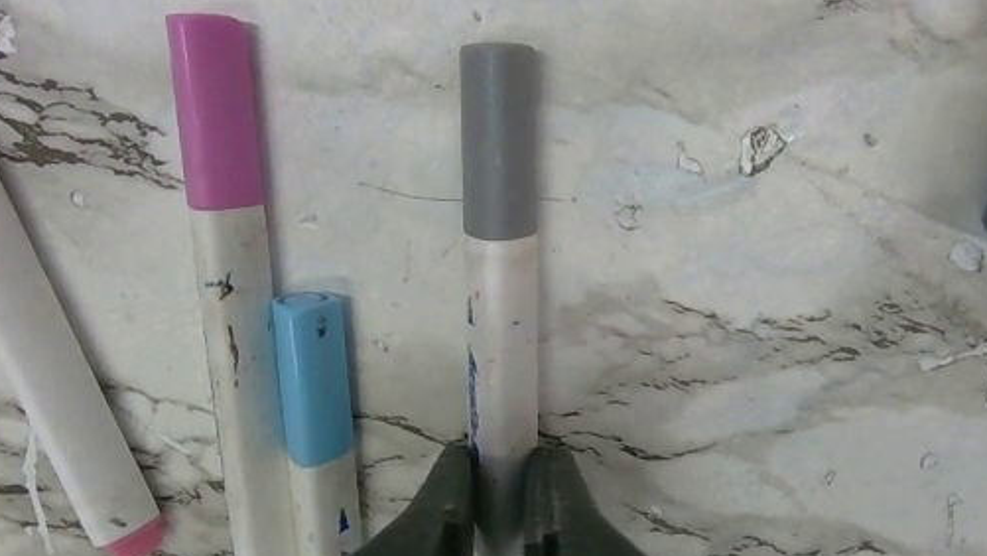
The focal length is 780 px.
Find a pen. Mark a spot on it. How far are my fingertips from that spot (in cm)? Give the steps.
Where the fingertips would meet: at (507, 461), depth ≈ 14.9 cm
Pen: at (497, 71), depth ≈ 12.1 cm
Ahead = object depth − fingertip depth = 12.1 − 14.9 = -2.8 cm
Right of the fingertips ≈ 0.0 cm
Down from the fingertips ≈ -6.4 cm
Distance = √(ahead² + right² + down²) = √((-2.8)² + 0.0² + (-6.4)²) = 7.0 cm
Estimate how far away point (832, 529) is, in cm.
15.4
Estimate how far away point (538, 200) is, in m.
0.136
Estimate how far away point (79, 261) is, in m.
0.143
